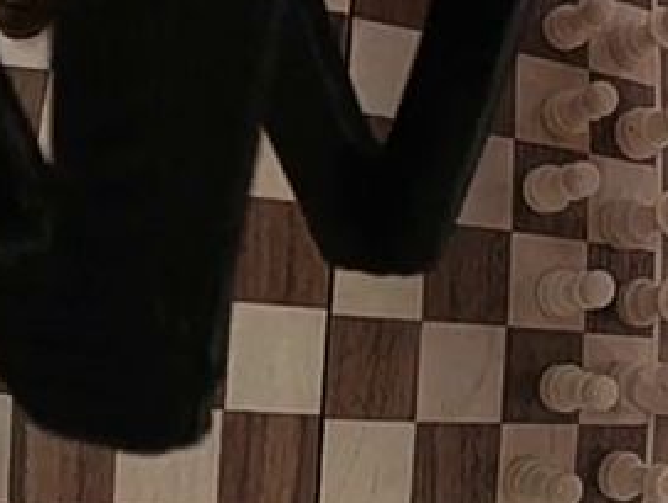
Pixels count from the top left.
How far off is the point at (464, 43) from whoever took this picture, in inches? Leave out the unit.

3.5

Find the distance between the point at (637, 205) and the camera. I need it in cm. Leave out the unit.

26.4

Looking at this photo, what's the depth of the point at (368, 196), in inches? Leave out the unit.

3.9

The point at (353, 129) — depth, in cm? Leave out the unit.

10.0

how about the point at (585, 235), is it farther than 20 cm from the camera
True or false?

true

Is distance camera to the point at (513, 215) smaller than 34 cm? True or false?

true

